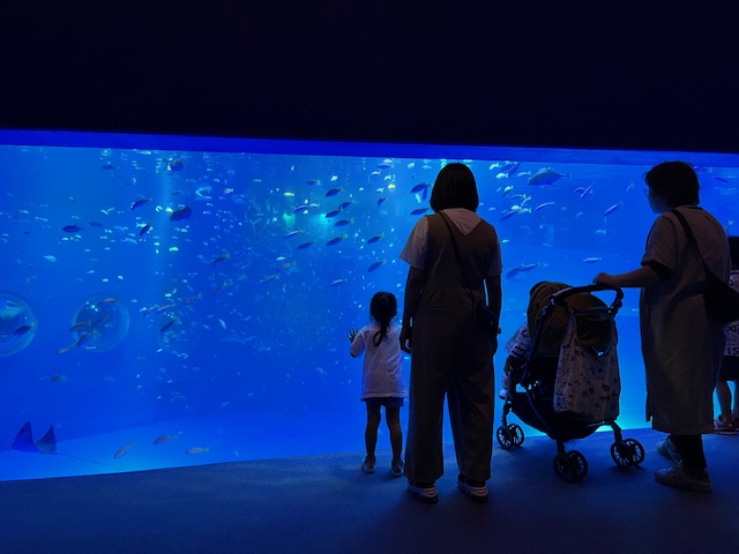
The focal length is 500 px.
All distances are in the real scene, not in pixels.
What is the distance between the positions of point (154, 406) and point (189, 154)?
28.6 ft

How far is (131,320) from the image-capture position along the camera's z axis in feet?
55.5

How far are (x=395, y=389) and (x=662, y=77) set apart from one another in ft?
8.80

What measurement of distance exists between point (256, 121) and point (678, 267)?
244 centimetres

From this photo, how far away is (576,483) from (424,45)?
8.86ft

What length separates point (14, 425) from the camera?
14.6 meters

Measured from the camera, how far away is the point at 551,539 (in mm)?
2107

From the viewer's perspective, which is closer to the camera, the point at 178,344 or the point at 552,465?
the point at 552,465

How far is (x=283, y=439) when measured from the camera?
47.5 ft

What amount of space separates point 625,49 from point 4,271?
17410mm

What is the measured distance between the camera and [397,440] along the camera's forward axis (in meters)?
3.31

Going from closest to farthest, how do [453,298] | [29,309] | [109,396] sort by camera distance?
1. [453,298]
2. [29,309]
3. [109,396]

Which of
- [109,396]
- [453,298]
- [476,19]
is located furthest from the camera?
[109,396]

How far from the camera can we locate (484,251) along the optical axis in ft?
8.46

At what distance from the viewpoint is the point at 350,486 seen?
2854 mm

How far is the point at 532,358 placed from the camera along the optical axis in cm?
305

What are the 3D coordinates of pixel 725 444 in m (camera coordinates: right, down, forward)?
(2.53, 1.19, 3.58)

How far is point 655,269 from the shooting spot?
8.69ft

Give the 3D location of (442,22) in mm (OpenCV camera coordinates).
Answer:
(448, -1554, 3080)

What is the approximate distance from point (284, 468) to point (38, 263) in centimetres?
1600

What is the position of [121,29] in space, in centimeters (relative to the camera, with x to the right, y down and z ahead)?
(-135, -135, 276)

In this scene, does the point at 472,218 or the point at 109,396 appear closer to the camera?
the point at 472,218

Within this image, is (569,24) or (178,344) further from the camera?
(178,344)
